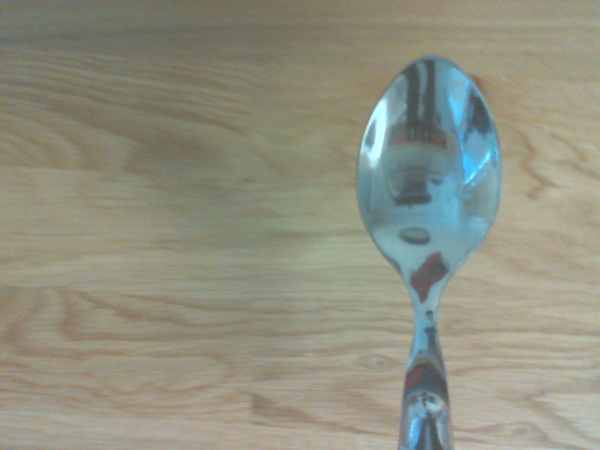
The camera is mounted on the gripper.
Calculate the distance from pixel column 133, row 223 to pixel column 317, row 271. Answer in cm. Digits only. 7.4
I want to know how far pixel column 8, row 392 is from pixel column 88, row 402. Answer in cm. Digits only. 3.7
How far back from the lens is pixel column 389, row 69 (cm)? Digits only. 22.0
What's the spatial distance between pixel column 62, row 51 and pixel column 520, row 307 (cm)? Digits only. 20.4
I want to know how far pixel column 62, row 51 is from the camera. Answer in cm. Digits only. 22.7
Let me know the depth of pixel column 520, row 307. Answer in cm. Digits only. 21.6
